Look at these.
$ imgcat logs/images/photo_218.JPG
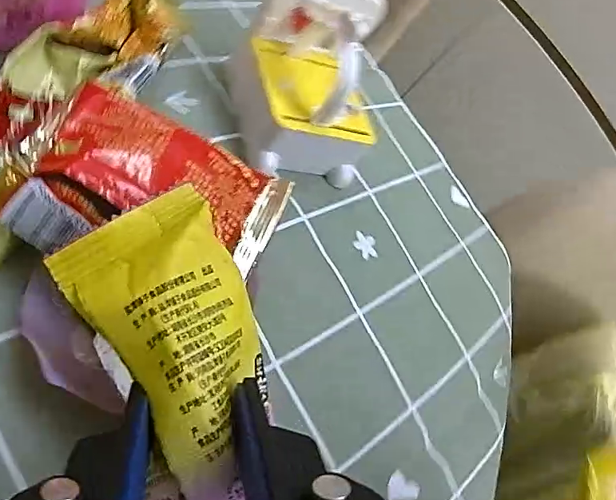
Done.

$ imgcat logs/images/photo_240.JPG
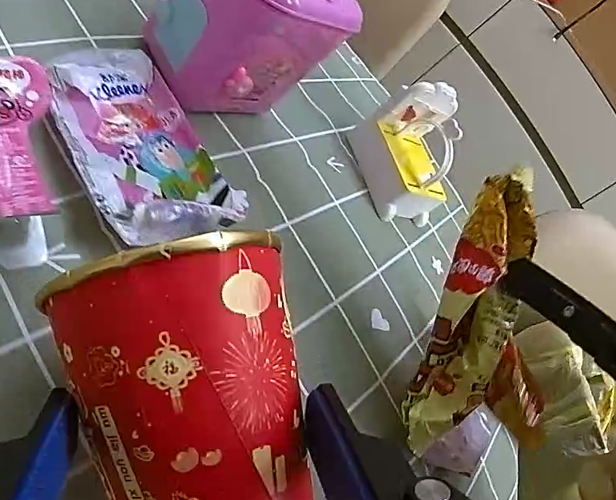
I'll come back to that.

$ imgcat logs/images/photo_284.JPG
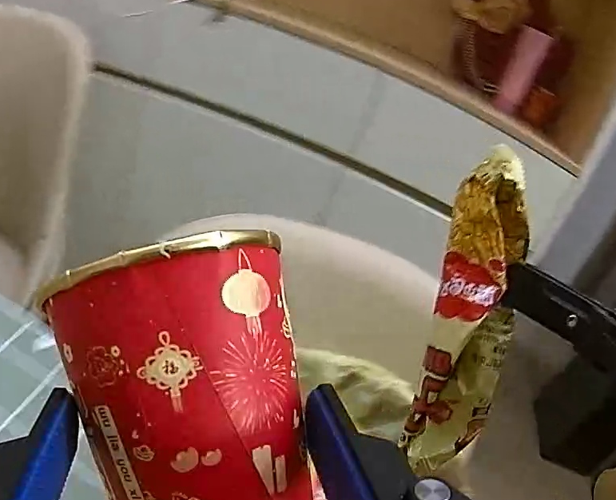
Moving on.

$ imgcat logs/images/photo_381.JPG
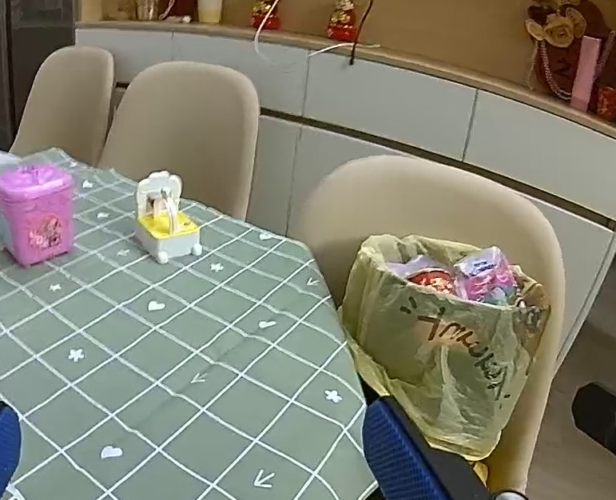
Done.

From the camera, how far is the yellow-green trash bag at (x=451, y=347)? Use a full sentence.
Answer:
As far as I can tell, the yellow-green trash bag at (x=451, y=347) is 44.2 centimeters from the camera.
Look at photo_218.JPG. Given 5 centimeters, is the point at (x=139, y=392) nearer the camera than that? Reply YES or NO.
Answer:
NO
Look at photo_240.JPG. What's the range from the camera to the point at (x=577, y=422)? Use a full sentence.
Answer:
The photo places the point at (x=577, y=422) at a depth of 34.2 centimeters.
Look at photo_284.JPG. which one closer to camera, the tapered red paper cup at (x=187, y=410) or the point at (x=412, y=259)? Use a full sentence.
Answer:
The nearer to the camera, of the tapered red paper cup at (x=187, y=410) and the point at (x=412, y=259), is the tapered red paper cup at (x=187, y=410).
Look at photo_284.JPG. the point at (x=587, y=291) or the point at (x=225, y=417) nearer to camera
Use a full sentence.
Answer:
Depth-wise, of the point at (x=587, y=291) and the point at (x=225, y=417), the nearer is the point at (x=225, y=417).
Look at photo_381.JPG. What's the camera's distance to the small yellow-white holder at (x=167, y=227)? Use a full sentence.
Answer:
The small yellow-white holder at (x=167, y=227) is at a depth of 53.2 centimeters.
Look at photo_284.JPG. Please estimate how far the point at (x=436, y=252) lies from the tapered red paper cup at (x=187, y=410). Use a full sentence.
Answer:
A straight line from the point at (x=436, y=252) to the tapered red paper cup at (x=187, y=410) would be 91.9 centimeters long.
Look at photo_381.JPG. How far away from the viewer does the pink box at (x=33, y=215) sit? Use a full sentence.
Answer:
Relative to the camera, the pink box at (x=33, y=215) sits at a depth of 44.4 centimeters.
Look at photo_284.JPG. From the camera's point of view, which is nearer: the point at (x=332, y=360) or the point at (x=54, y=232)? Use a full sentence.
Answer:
Of the point at (x=332, y=360) and the point at (x=54, y=232), the shallower in depth is the point at (x=332, y=360).
